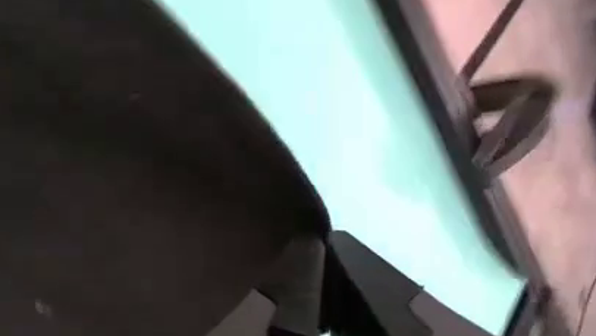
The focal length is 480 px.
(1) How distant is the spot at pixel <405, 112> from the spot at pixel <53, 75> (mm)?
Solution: Close to 179 millimetres.
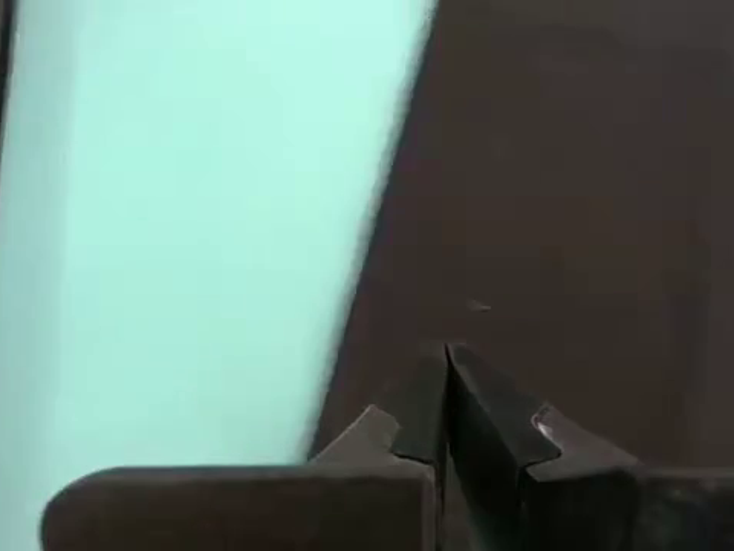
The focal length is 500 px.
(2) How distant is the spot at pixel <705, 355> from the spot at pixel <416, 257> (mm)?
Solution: Close to 91 millimetres.
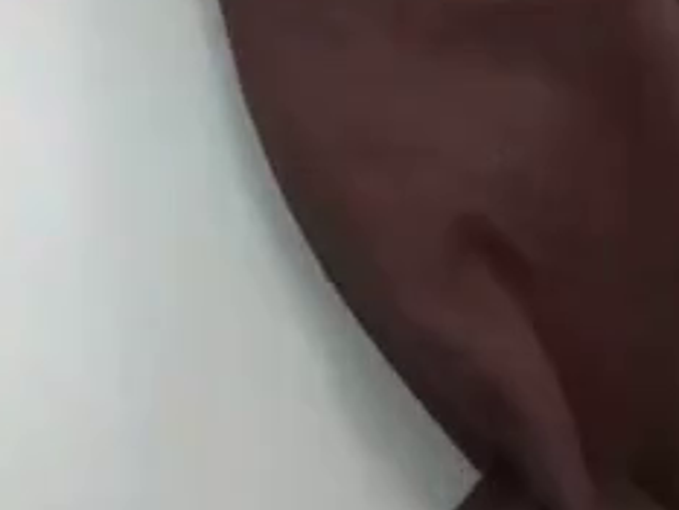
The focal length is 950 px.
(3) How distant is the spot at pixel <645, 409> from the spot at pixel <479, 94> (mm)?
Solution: Close to 53 millimetres.
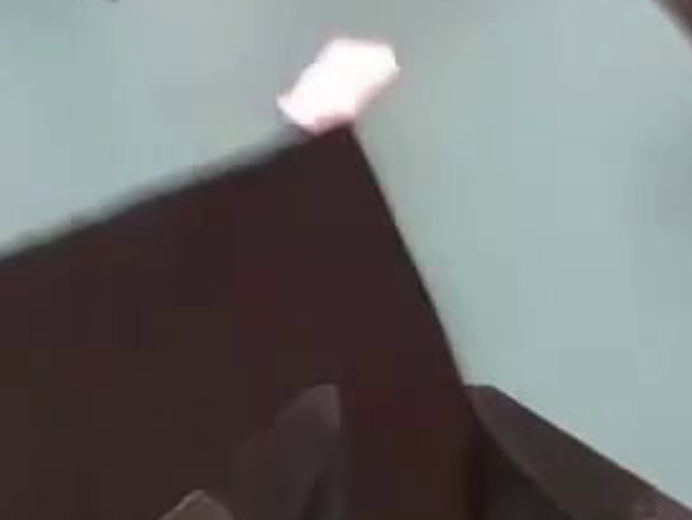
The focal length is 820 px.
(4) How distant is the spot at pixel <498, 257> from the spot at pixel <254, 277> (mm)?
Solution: Close to 83 millimetres.
